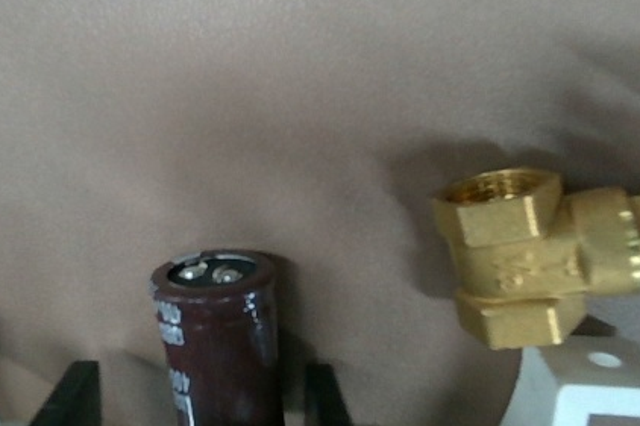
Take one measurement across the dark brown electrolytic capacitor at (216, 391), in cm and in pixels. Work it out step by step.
Actual size: about 2.4 cm
Edge pixels: (173, 395), (277, 387)
Apparent size = sqrt((277 - 173)^2 + (395 - 387)^2) = 104 px
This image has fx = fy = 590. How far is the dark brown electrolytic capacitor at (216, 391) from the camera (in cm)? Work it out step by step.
Distance from the camera = focal length * actual size / apparent size = 590 * 2.4 / 104 = 13.6 cm
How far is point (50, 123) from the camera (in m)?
0.149
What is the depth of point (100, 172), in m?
0.150
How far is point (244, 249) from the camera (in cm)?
15.1
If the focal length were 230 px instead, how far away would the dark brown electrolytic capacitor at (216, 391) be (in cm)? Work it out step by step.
Distance from the camera = focal length * actual size / apparent size = 230 * 2.4 / 104 = 5.3 cm
